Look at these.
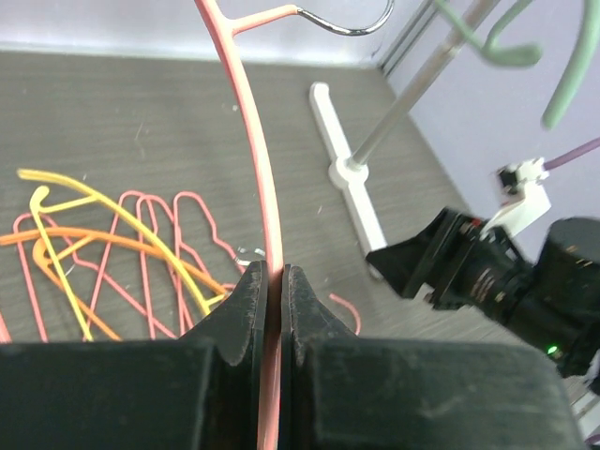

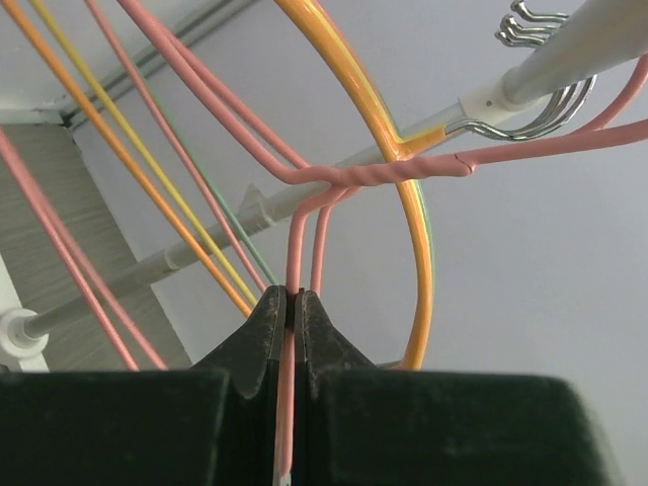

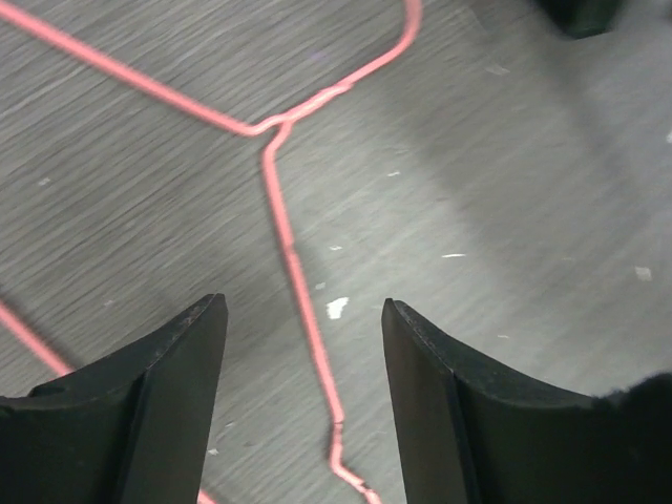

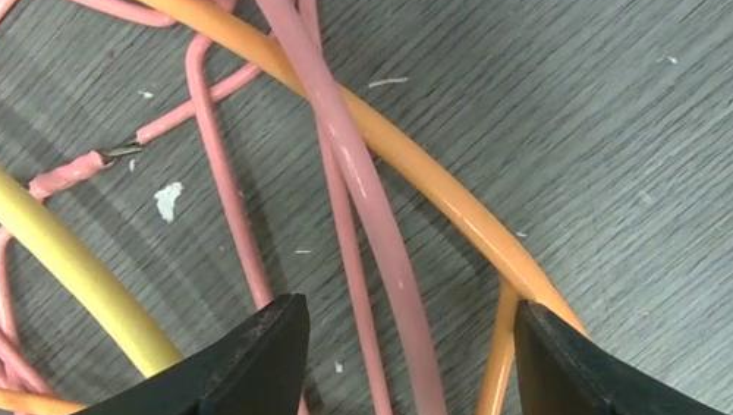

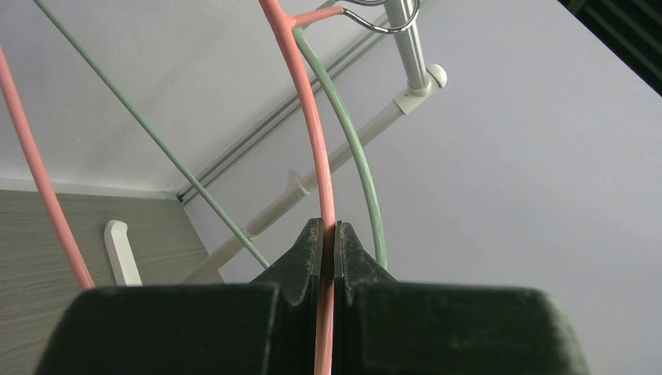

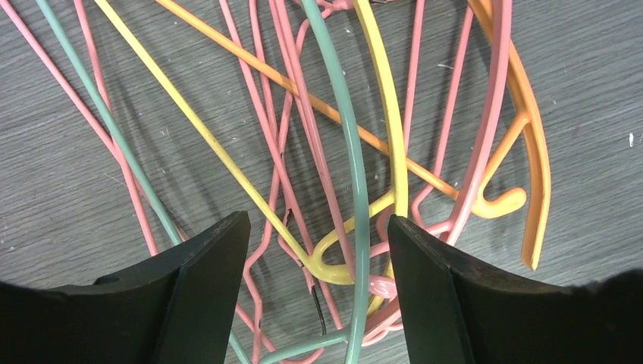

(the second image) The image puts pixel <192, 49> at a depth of 63.8 centimeters.
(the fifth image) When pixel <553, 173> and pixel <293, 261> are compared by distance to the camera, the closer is pixel <293, 261>.
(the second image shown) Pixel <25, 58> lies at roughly 50.1 centimeters from the camera.
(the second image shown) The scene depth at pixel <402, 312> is 67.2 centimeters.
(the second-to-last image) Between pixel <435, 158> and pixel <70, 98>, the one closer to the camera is pixel <70, 98>.
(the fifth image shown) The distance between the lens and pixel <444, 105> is 71.6 centimeters.
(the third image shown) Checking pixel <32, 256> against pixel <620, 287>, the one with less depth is pixel <32, 256>.
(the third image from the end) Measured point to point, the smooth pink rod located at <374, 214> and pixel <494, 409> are 6.8 centimeters apart.
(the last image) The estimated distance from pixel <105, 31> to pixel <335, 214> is 16.8 centimeters.
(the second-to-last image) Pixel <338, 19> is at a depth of 68.5 centimeters.
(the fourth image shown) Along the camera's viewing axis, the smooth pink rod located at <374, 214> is 13.2 centimeters out.
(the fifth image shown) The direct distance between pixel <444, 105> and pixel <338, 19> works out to 28.3 centimeters.
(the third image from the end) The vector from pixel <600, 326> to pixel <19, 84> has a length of 16.3 centimeters.
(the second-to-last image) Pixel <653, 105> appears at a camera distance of 60.9 centimeters.
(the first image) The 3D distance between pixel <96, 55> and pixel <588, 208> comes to 78.1 centimeters.
